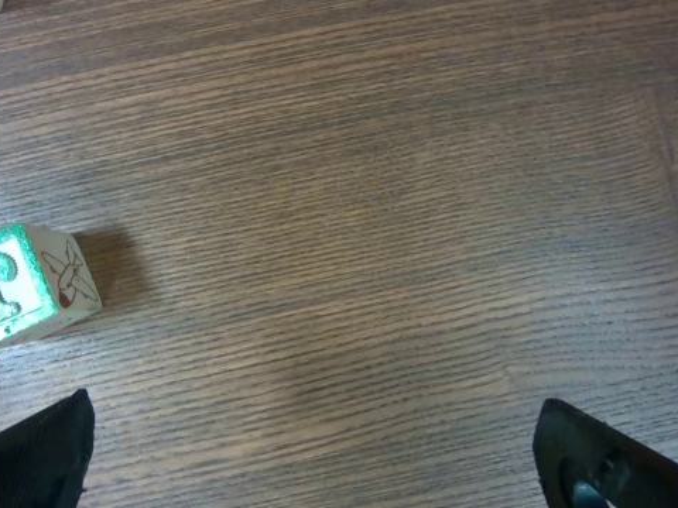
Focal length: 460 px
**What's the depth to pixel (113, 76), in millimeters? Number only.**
164

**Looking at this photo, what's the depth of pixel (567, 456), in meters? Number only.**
0.086

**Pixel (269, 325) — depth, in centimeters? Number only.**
16.1

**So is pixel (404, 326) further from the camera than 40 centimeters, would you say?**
No.

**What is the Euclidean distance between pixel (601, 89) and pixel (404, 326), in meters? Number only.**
0.117

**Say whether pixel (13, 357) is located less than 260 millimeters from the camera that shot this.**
Yes.

